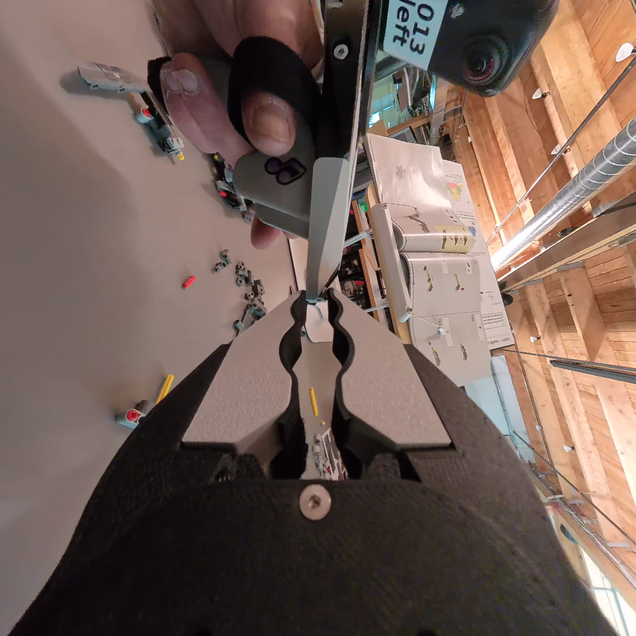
Query: Say whether the open booklet located at (440, 275) is located less than 20 cm from the camera that shot this.
Result: no
Query: If I'm looking through this camera, how far away is the spot at (94, 336), in cm?
Result: around 15.4 cm
Query: What depth does the camera see the spot at (17, 59) at, in cm?
Result: around 14.9 cm
